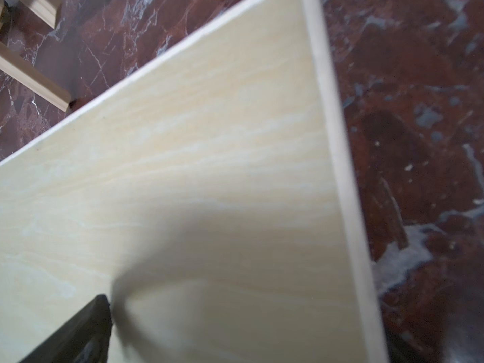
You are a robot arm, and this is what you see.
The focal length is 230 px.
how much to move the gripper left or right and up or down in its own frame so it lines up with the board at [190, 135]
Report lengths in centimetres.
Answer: left by 1.1 cm, up by 6.6 cm
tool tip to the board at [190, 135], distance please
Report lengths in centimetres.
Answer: 6.7 cm
